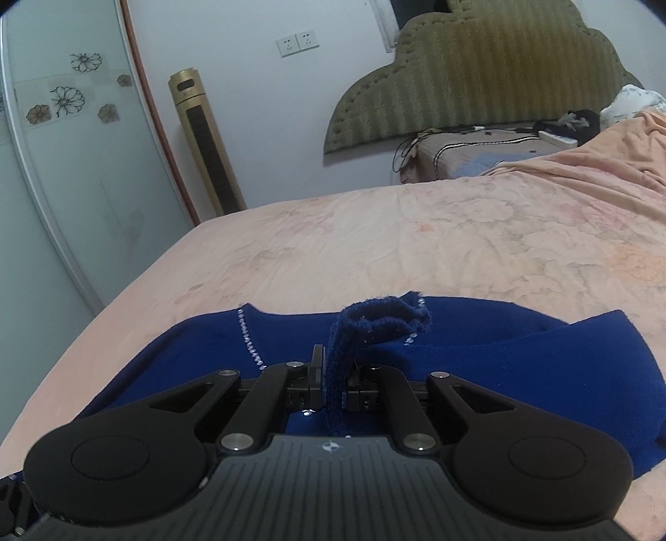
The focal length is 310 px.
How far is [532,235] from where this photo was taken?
335 mm

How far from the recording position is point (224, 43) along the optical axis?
104.6 cm

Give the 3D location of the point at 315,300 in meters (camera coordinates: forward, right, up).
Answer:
(0.347, -0.015, -0.025)

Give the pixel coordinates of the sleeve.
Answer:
[375,321]

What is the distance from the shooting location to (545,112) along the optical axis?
107.4cm

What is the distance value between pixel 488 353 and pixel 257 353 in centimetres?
20.6

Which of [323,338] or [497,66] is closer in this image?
[323,338]

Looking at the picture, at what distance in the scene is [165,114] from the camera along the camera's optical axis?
1.212 m

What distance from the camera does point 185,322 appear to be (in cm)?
34.6

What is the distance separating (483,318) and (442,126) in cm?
122.4

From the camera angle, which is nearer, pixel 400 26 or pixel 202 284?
pixel 202 284

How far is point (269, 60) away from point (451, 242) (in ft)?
4.049

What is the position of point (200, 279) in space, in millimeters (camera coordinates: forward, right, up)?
(475, -208, -1)

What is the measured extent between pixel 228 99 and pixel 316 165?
527 millimetres

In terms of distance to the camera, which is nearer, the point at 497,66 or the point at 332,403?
the point at 332,403

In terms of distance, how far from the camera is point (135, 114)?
107.3 centimetres

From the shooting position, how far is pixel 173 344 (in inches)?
12.77

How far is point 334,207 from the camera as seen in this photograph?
22.69 inches
